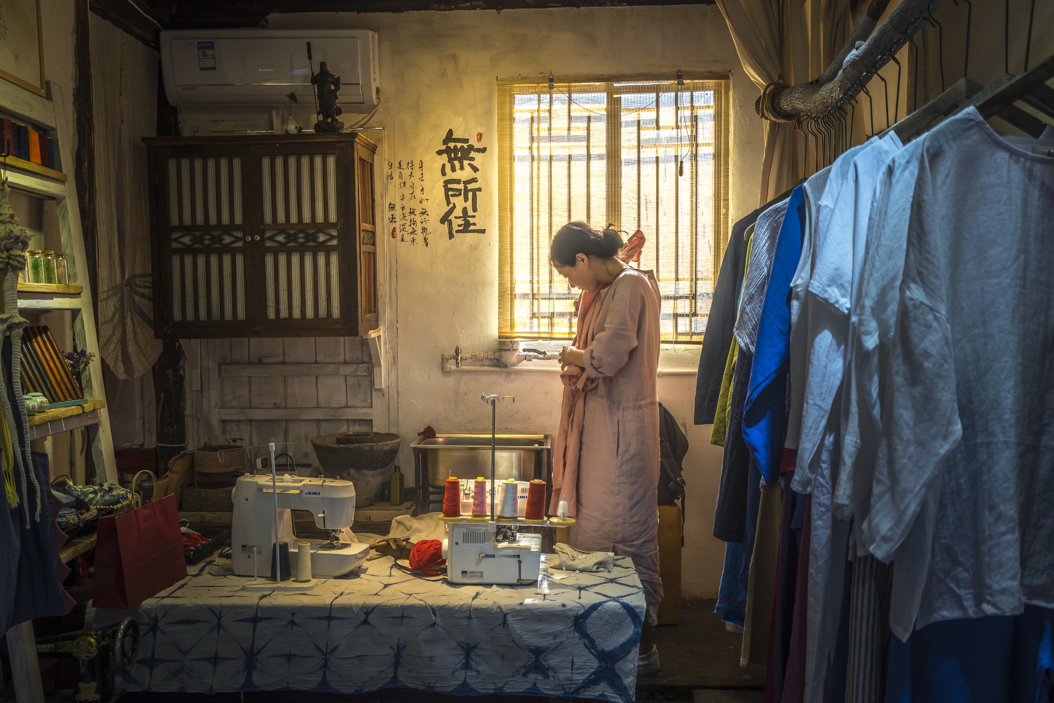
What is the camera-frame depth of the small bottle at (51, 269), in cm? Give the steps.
Edges: (49, 250), (53, 283)
Actual size across the line of sight ≈ 11.3 cm
Size in the image = √((53 - 49)² + (283 - 250)²) = 33 px
Focal length ≈ 760 px
Distance = focal length × actual size / size in the image = 760 × 11.3 / 33 = 260.2 cm
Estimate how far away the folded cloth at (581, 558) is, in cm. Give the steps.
Edges: (553, 548), (613, 559)
Actual size across the line of sight ≈ 21.2 cm
Size in the image = √((613 - 553)² + (559 - 548)²) = 61 px
Distance = focal length × actual size / size in the image = 760 × 21.2 / 61 = 264.1 cm
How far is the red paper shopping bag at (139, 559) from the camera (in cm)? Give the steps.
Edges: (174, 495), (92, 606)
Actual size across the line of sight ≈ 42.1 cm
Size in the image = √((174 - 92)² + (606 - 495)²) = 138 px
Distance = focal length × actual size / size in the image = 760 × 42.1 / 138 = 231.9 cm
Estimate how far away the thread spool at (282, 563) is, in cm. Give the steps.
Edges: (280, 541), (280, 581)
Actual size across the line of sight ≈ 13.4 cm
Size in the image = 581 - 541 = 40 px
Distance = focal length × actual size / size in the image = 760 × 13.4 / 40 = 254.6 cm
